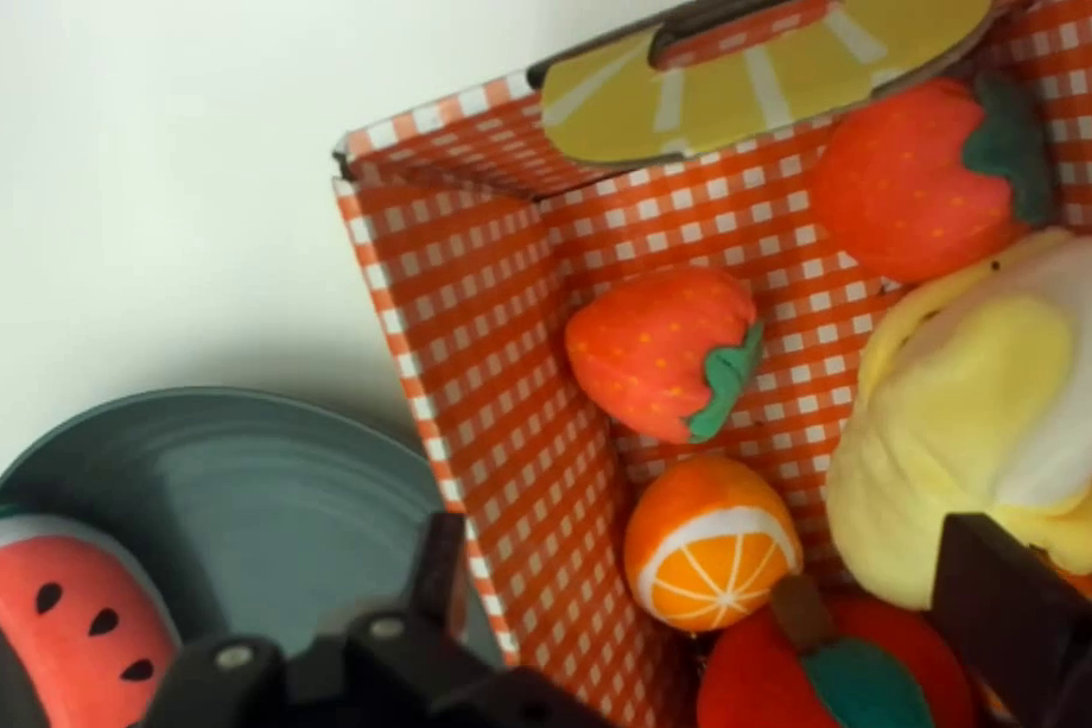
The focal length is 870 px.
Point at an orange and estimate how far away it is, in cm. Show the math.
Position in the image: (712, 544)
Opposite edges: (643, 608), (767, 485)
Apparent span = sqrt((767 - 643)^2 + (608 - 485)^2) = 175 px
Physical span: about 5.3 cm
Distance from the camera = focal length * physical span / apparent span = 870 * 5.3 / 175 = 26.3 cm
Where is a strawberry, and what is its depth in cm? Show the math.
Position in the image: (665, 340)
Opposite edges: (592, 301), (742, 387)
Apparent span = sqrt((742 - 592)^2 + (387 - 301)^2) = 173 px
Physical span: about 4.8 cm
Distance from the camera = focal length * physical span / apparent span = 870 * 4.8 / 173 = 24.1 cm
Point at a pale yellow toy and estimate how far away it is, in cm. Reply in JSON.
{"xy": [1014, 354], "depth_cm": 18.4}
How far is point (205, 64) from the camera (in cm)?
28.8
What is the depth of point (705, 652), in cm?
30.1
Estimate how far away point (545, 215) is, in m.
0.276
